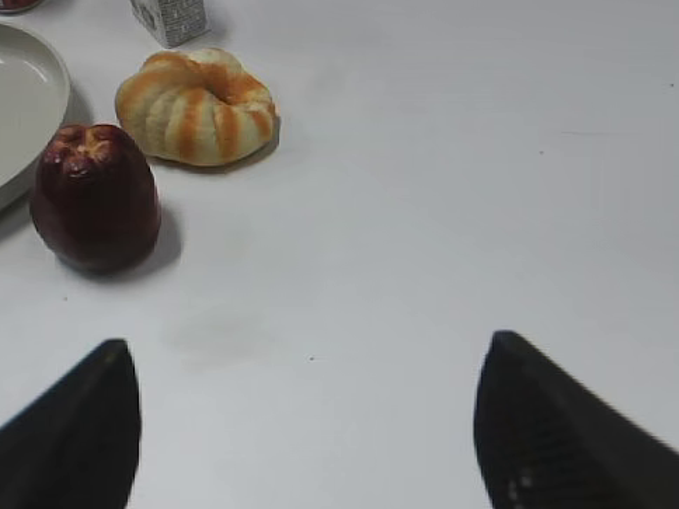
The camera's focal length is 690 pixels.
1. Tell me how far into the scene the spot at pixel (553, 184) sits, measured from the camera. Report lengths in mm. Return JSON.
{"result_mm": 420}
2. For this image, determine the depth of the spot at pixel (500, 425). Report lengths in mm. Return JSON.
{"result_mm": 111}
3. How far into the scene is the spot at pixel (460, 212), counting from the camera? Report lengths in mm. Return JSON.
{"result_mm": 408}
